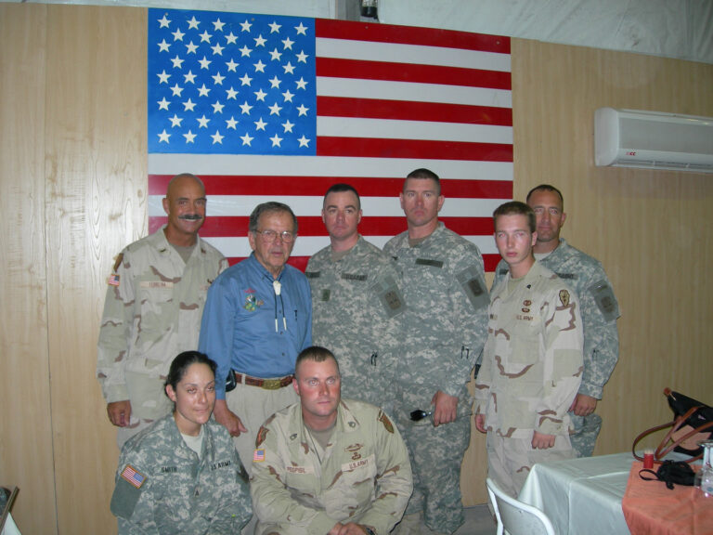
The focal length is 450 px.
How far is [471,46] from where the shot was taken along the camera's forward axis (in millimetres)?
3514

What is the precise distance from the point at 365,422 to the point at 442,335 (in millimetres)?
836

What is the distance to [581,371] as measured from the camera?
209 cm

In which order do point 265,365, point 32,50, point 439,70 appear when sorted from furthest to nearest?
point 439,70 → point 32,50 → point 265,365

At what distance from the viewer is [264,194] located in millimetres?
3137

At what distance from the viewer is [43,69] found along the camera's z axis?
2.87 metres

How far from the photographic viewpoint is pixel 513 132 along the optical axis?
359cm

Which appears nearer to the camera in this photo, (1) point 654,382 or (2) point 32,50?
(2) point 32,50

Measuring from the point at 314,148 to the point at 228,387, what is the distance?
70.2 inches

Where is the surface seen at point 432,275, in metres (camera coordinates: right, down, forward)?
(0.44, 0.05, 2.62)

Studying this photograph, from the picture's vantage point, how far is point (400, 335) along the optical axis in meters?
2.54

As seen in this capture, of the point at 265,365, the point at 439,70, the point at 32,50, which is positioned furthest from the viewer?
the point at 439,70

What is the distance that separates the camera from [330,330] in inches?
101

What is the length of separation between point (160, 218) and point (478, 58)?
2.66 m

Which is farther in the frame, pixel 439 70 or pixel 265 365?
pixel 439 70

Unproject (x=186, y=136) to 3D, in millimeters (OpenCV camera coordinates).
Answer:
(-1139, -878, 3014)

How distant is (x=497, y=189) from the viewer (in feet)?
11.6

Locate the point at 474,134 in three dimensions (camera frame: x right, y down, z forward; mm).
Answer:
(919, -1035, 3500)

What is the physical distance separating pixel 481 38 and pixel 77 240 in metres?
3.27

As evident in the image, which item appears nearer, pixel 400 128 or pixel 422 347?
pixel 422 347

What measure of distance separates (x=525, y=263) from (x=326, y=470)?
138 centimetres

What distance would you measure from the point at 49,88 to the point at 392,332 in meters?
2.65

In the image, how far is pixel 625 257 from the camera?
3.84m
